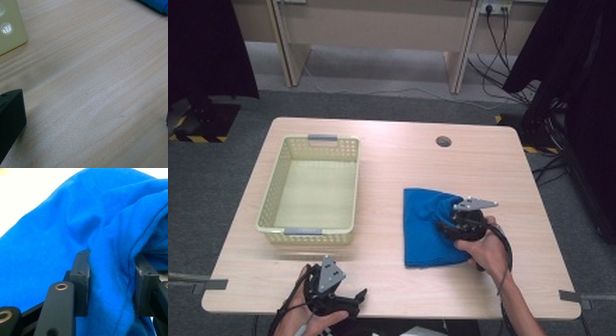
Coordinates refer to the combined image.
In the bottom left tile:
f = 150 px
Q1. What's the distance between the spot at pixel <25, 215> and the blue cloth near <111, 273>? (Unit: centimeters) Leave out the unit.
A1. 10.0

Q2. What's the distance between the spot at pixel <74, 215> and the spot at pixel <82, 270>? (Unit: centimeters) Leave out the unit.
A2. 6.7

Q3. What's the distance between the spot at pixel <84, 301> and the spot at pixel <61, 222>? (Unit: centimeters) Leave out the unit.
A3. 8.1

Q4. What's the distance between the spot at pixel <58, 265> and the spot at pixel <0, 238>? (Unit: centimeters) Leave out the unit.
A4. 5.6

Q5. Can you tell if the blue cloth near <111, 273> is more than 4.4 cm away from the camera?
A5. Yes.

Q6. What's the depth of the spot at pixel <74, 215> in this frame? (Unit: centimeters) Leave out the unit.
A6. 13.0

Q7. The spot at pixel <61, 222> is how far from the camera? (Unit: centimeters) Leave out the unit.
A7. 13.4

